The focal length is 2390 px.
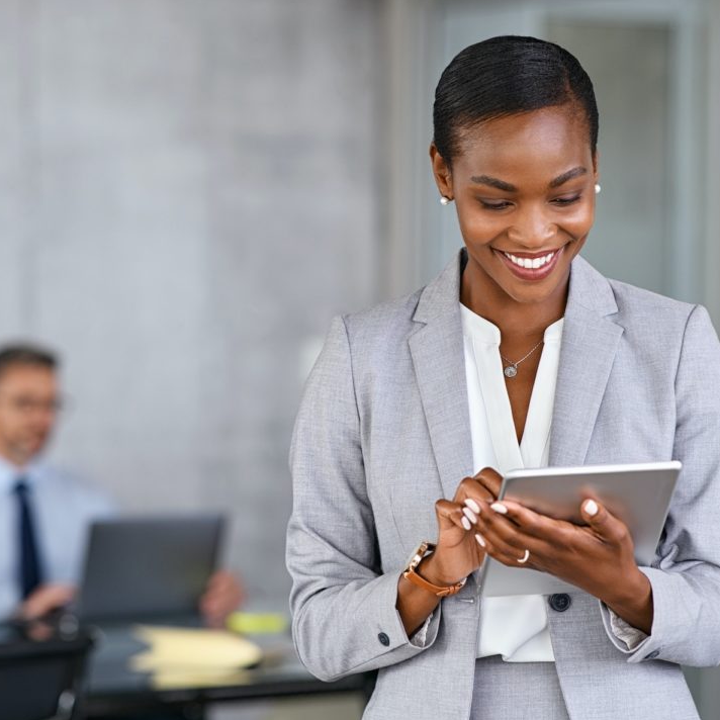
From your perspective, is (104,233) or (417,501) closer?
(417,501)

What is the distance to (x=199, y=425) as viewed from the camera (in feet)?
31.0

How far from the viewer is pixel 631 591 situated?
7.47ft

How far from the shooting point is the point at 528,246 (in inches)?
93.0

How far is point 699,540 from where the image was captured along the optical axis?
2.43 meters

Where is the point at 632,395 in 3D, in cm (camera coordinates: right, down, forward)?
(28, 4, 249)

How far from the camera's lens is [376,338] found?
266 cm

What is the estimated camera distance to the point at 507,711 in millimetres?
2486

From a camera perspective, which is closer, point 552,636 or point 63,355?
point 552,636

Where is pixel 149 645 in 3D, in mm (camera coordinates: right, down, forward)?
(-532, 720, 6034)

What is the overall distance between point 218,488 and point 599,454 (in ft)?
23.3

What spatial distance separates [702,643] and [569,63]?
59 centimetres

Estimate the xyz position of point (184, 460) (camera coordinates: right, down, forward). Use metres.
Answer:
(-0.69, 0.40, 9.41)

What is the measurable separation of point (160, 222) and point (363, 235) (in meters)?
0.95

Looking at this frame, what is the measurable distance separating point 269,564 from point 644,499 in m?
7.45

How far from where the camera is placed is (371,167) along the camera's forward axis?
9845 millimetres

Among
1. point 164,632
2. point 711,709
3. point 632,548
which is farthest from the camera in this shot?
point 711,709

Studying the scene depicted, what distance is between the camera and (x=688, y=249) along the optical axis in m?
8.34

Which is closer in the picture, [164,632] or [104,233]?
[164,632]

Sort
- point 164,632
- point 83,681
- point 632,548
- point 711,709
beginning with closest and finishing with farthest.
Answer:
point 632,548 < point 83,681 < point 164,632 < point 711,709

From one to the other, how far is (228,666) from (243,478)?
12.7ft

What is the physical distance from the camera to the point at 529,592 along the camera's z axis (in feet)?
7.84

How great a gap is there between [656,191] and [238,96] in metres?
1.96
